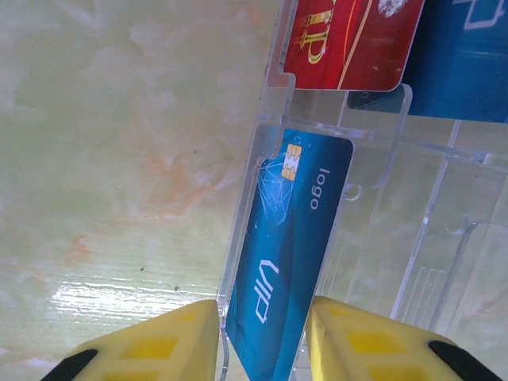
Input: If the thin credit card at (348, 44) swapped spots with whatever lies at the centre of the frame, would the thin credit card at (348, 44) head right or left?
A) right
B) left
Output: B
Input: Which side of the photo, top or bottom, should a crop start from so that the thin credit card at (348, 44) disappears before the blue credit card at (300, 184)?
A) bottom
B) top
Output: B
Input: Starting a slow downward pan at the top of the picture, which would a viewer see before the other: the thin credit card at (348, 44) or the blue credit card at (300, 184)?
A) the blue credit card
B) the thin credit card
Output: B
